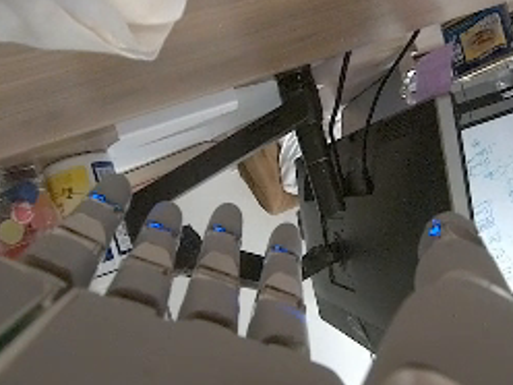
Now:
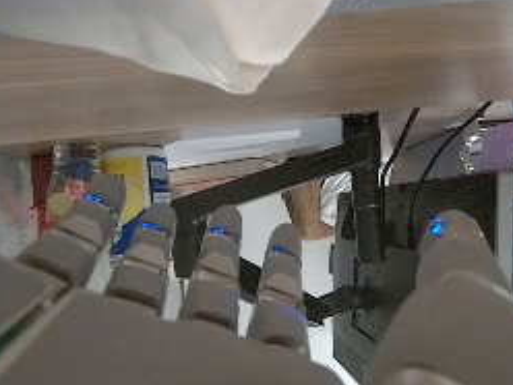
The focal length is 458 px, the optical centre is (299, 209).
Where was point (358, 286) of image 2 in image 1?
[329, 243]
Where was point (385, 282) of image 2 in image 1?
[353, 233]
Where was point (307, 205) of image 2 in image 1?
[267, 179]
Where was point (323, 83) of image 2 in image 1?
[245, 43]
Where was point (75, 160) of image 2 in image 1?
[15, 184]
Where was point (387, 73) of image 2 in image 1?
[306, 19]
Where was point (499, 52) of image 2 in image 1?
out of view
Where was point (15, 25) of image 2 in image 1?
out of view
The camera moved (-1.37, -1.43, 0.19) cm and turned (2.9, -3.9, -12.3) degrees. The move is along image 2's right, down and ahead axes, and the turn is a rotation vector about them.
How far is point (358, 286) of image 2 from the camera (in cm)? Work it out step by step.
Same point in image 1: (329, 243)
Lens distortion: small, but non-square pixels can throw off triangulation
Depth by eye ≈ 85.2 cm
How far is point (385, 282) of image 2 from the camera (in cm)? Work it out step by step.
Same point in image 1: (353, 233)
Lens distortion: small, but non-square pixels can throw off triangulation
Depth by eye ≈ 75.6 cm
